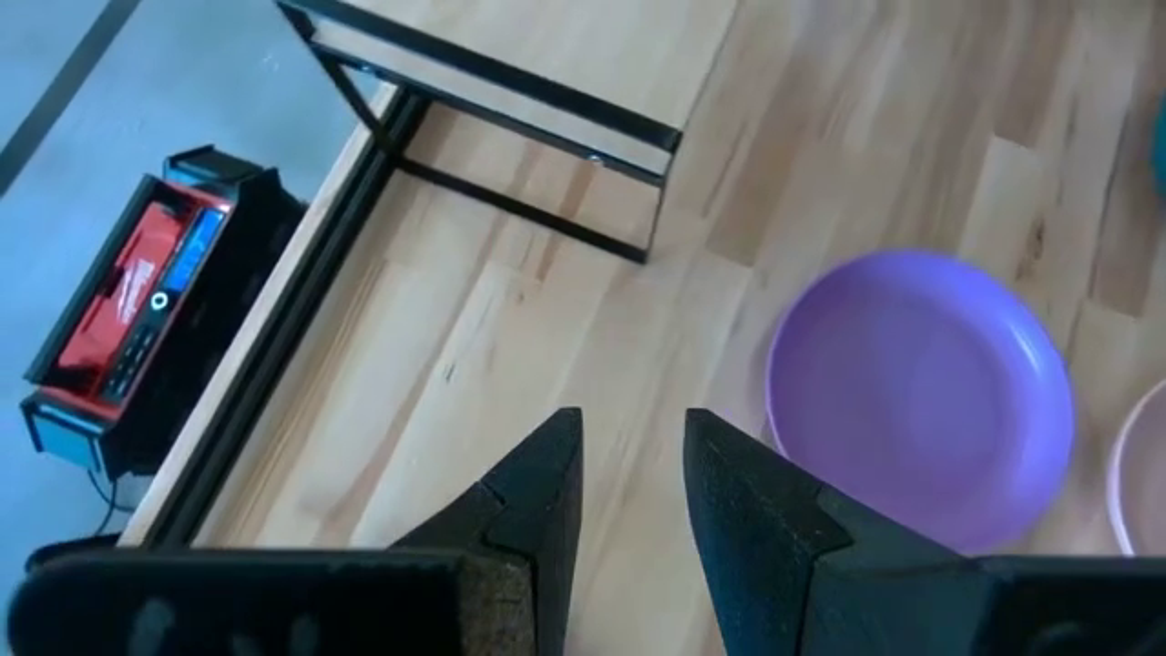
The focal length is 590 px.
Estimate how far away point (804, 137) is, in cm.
45.0
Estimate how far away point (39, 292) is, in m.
1.32
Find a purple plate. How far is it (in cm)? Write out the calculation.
Position in the image: (920, 390)
Edges: (787, 312), (1066, 467)
Size in the image = √((1066 - 787)² + (467 - 312)²) = 319 px
True size ≈ 19.6 cm
Distance = focal length × true size / size in the image = 590 × 19.6 / 319 = 36.3 cm
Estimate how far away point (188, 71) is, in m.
1.45
